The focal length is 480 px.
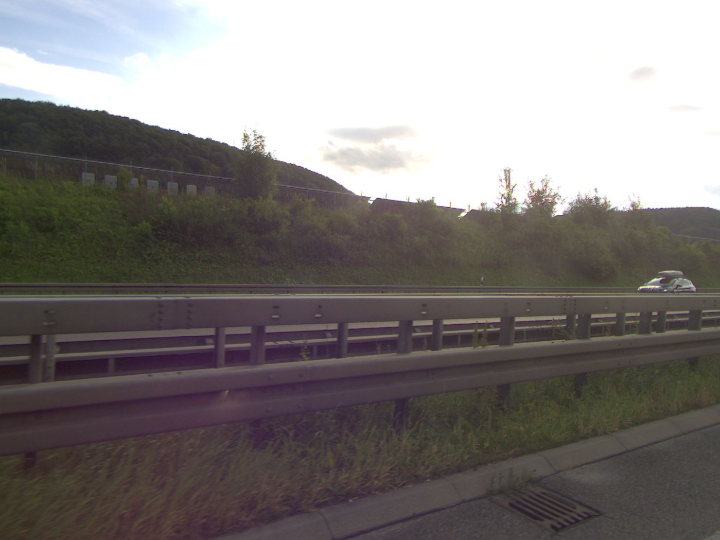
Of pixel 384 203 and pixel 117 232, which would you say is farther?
pixel 384 203

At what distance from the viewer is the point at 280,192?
3761 cm

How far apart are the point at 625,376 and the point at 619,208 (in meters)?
65.2

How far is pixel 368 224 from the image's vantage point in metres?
34.7

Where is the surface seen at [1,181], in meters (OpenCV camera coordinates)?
(-18.98, -4.53, 24.02)

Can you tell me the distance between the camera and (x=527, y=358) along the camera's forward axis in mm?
4500

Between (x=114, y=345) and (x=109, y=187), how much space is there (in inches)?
1064

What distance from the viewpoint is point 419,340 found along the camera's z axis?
5.92m

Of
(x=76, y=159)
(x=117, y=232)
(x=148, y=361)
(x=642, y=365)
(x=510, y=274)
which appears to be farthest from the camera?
(x=510, y=274)

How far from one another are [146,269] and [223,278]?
3979 millimetres

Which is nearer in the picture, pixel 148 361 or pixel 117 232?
pixel 148 361

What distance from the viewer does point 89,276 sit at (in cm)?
2166

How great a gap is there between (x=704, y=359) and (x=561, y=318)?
6.43 ft

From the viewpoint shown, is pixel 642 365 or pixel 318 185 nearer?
pixel 642 365

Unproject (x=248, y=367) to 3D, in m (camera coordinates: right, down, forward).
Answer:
(-0.68, 0.57, 2.87)

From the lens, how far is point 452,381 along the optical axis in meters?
3.87

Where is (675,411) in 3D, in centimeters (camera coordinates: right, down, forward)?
(324, 141, 519)

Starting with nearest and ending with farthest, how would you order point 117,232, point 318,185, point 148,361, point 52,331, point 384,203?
1. point 52,331
2. point 148,361
3. point 117,232
4. point 318,185
5. point 384,203

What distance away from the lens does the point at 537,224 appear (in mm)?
43792

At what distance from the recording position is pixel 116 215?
2524 cm

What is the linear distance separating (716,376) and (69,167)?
3290 centimetres

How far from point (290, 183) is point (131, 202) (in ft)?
44.2

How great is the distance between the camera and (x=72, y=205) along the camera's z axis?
2476 centimetres
